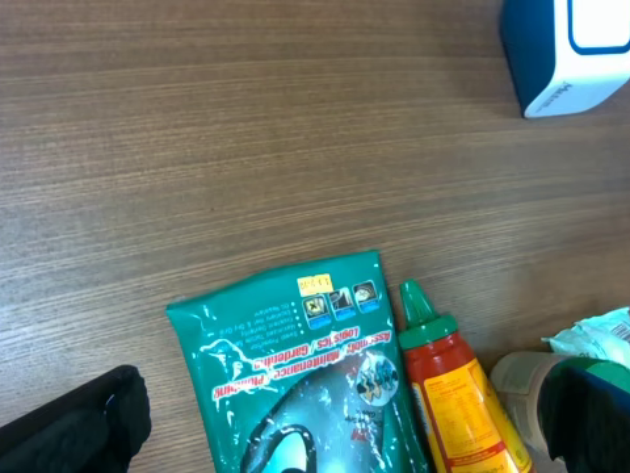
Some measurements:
offset from gripper axis to the bottle @ [477, 446]:
7.5 centimeters right, then 15.1 centimeters down
the white scanner fingertip range:
33.2 centimeters
the bottle @ [477, 446] approach depth from the jaw tips:
10.2 centimeters
